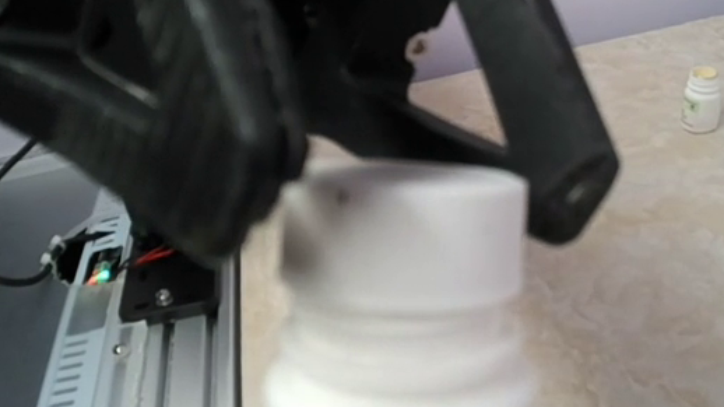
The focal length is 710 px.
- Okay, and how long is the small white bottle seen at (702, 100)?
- 0.054 metres.
